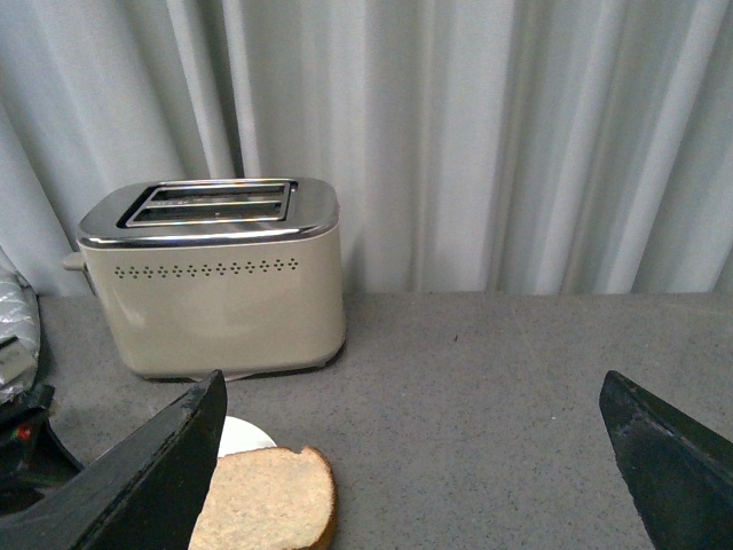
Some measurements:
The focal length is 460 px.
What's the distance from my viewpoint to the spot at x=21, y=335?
51.2 centimeters
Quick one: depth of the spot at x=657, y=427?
8.1 centimeters
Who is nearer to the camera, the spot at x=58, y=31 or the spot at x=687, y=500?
the spot at x=687, y=500
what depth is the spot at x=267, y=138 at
58.7 centimeters
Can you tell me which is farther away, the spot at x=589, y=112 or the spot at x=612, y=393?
the spot at x=589, y=112
